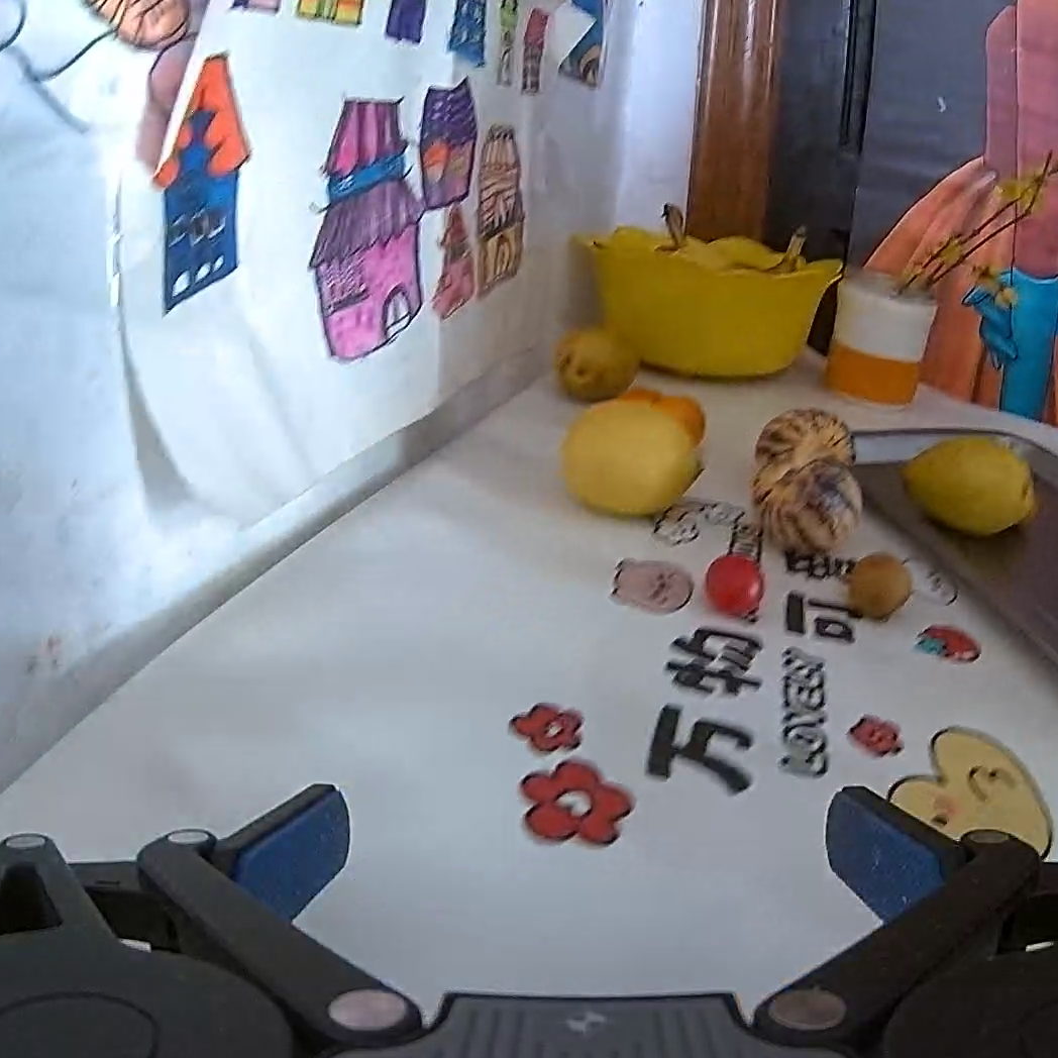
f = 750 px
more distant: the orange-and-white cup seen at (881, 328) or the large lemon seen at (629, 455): The orange-and-white cup.
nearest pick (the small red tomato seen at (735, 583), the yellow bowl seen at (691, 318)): The small red tomato.
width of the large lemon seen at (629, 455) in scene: 6 centimetres.
